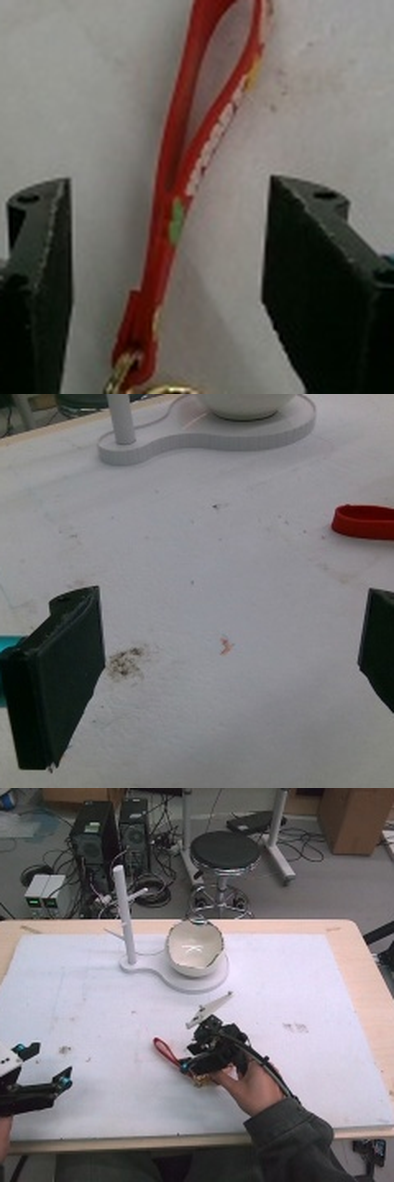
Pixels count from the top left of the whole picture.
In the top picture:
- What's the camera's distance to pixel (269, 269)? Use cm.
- About 12.0 cm
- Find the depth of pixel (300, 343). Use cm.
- About 9.6 cm
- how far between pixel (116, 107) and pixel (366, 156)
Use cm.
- About 6.3 cm
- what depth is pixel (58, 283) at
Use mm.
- About 88 mm
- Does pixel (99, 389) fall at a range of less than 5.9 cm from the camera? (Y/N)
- N
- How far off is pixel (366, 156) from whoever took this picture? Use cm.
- About 15.8 cm
